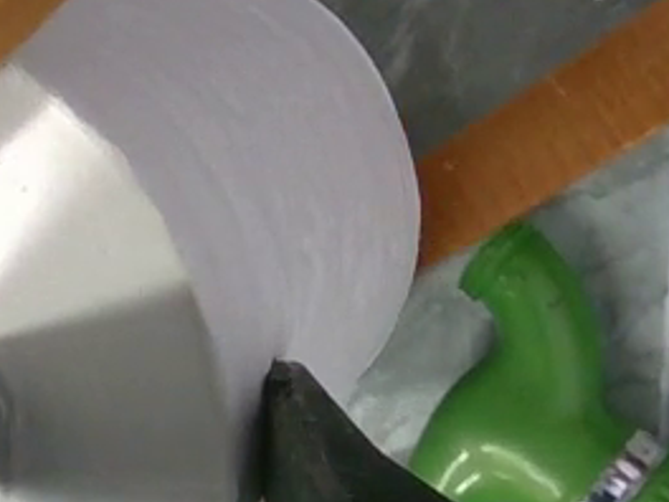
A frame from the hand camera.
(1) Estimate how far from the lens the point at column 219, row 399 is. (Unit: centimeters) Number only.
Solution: 13.4
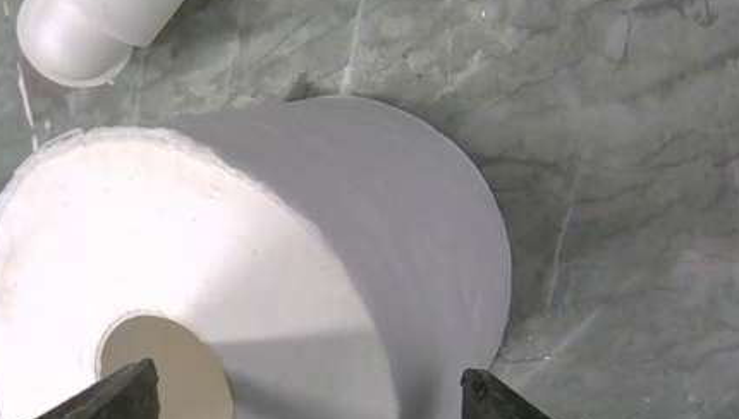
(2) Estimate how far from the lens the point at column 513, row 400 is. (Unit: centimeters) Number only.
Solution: 11.9
